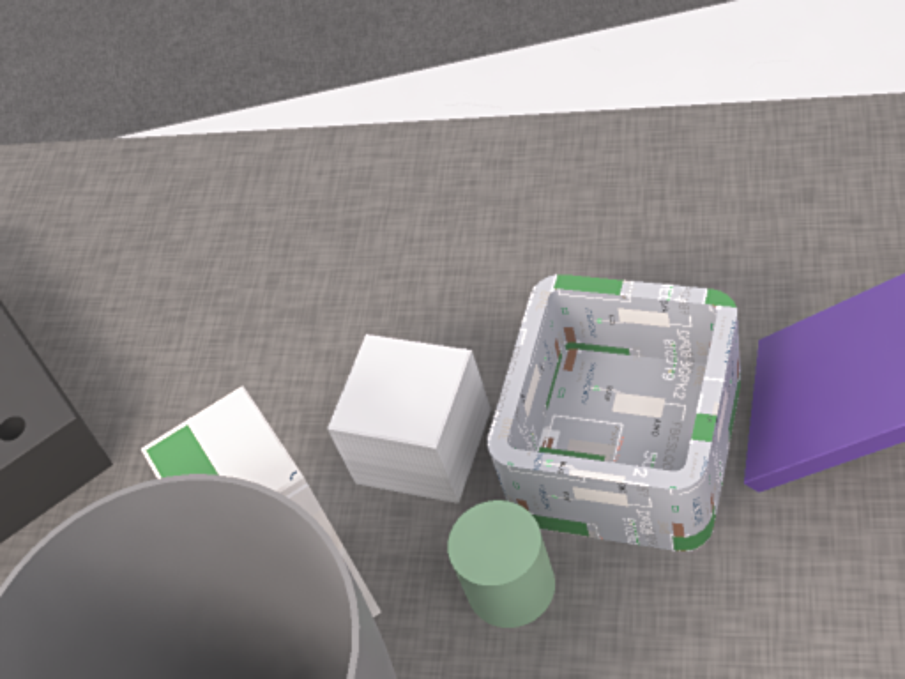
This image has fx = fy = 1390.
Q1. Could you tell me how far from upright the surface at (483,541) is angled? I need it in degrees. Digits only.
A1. 90

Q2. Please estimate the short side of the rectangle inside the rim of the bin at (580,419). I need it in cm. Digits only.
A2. 6

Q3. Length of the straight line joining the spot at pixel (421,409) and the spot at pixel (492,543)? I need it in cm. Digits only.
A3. 5

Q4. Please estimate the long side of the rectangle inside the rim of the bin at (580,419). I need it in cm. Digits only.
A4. 6

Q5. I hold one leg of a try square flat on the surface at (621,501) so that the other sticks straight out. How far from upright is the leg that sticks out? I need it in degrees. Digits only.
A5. 90

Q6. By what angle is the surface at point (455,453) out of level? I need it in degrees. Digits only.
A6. 90

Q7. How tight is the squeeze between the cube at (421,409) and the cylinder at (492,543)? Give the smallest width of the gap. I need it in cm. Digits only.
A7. 2

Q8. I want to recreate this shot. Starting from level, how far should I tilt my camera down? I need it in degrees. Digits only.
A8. 53

